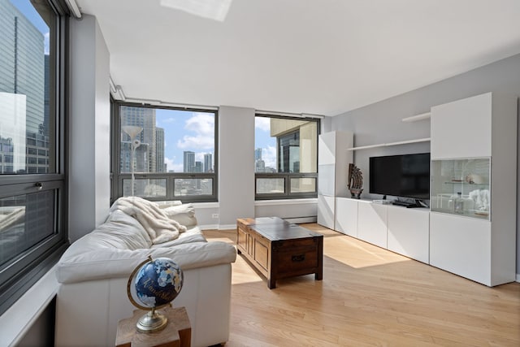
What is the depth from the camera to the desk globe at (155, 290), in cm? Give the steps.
Opposite edges: (149, 256), (149, 333)
Physical size parallel to the image plane ~ 32.8 cm
Apparent size = 333 - 256 = 77 px
Focal length ~ 250 px
Depth = focal length * physical size / apparent size = 250 * 32.8 / 77 = 106.5 cm
